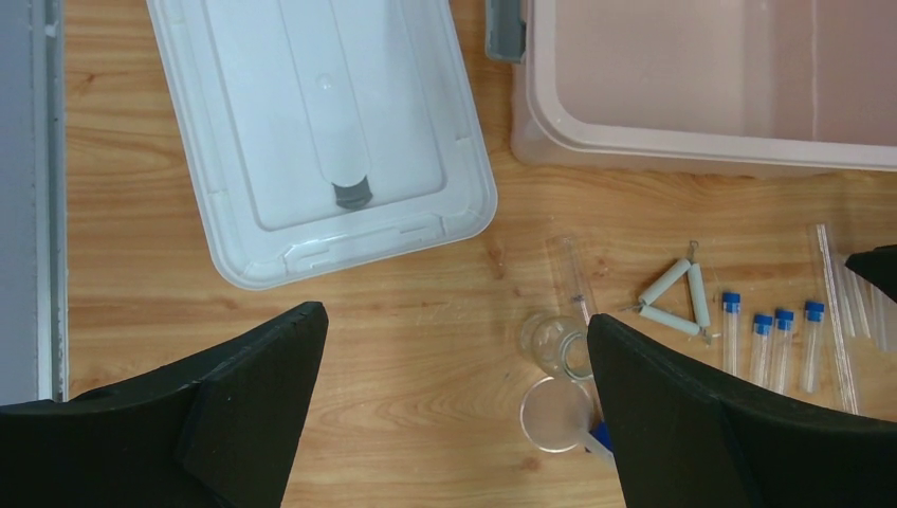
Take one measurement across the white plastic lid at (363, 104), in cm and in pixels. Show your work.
Real span ≈ 22.2 cm
Edge pixels: (185, 149), (466, 79)
Span in the image = √((466 − 185)² + (149 − 79)²) = 290 px
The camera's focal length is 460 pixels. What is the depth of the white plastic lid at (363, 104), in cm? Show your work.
Depth = focal length × real span ÷ span in the image = 460 × 22.2 ÷ 290 = 35.2 cm
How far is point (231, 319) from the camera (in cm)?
34.7
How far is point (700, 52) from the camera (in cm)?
40.5
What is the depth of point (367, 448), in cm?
35.7
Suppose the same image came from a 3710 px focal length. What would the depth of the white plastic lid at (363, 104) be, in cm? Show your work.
Depth = focal length × real span ÷ span in the image = 3710 × 22.2 ÷ 290 = 284.0 cm
